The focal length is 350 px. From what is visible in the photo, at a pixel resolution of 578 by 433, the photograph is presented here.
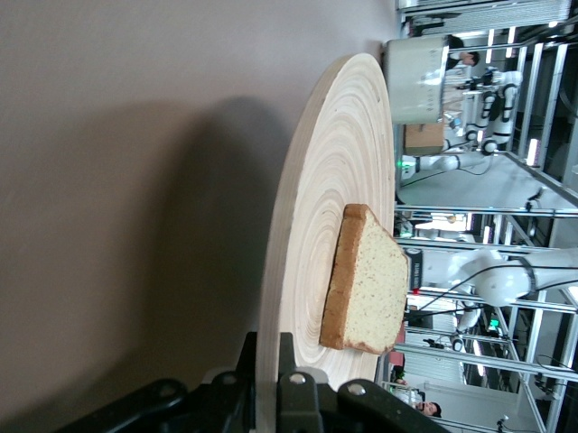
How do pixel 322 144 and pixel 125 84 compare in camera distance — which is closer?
pixel 125 84

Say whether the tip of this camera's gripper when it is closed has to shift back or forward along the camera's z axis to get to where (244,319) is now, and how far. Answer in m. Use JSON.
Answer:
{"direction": "forward", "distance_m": 0.087}

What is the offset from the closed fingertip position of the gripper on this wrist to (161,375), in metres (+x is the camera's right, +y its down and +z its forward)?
(-0.053, 0.013, 0.005)

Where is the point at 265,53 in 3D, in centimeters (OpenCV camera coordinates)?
(-2.0, -12.6, 26.3)

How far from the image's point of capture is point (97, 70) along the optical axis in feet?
0.41

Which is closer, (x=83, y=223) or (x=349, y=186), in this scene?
(x=83, y=223)

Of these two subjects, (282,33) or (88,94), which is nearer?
(88,94)

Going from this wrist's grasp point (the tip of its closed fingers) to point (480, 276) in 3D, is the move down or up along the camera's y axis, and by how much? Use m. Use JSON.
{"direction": "down", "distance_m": 0.091}

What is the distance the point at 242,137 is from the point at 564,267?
101.2 cm

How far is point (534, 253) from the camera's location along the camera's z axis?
950 millimetres

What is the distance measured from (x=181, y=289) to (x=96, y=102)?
3.82 inches

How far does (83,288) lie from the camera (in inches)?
4.93

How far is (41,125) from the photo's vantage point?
108 mm

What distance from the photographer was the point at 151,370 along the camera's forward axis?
0.16 meters

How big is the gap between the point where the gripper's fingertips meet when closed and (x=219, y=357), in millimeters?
71

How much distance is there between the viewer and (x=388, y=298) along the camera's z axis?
334 mm

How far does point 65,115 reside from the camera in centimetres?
11.5

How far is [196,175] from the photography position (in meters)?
0.19

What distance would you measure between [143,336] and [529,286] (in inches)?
40.73

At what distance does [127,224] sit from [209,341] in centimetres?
9.7

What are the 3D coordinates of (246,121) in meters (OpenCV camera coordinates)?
(-0.031, -0.068, 0.239)

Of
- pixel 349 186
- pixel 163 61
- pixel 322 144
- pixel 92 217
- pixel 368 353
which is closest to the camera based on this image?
pixel 92 217

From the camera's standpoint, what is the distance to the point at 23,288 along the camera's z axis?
106 mm

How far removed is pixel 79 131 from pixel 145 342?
9.4 cm

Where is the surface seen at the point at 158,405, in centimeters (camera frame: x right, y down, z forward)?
(-3.9, 5.5, 10.2)

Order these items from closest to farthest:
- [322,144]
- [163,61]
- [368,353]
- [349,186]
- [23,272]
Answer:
[23,272], [163,61], [322,144], [349,186], [368,353]

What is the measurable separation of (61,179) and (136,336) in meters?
0.07
